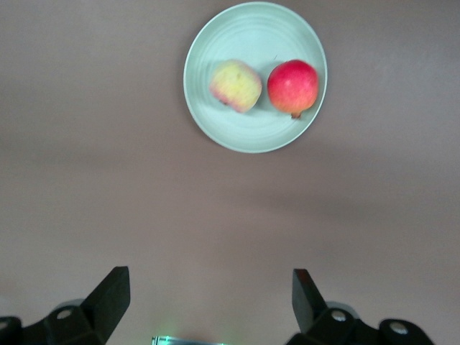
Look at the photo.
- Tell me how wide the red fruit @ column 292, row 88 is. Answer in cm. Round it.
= 8
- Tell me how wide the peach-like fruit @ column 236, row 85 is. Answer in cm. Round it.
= 8
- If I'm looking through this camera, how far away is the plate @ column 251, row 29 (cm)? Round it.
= 43
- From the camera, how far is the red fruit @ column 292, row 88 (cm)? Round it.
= 40
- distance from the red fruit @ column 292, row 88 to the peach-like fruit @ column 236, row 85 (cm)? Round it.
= 8
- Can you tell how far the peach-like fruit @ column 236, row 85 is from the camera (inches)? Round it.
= 16
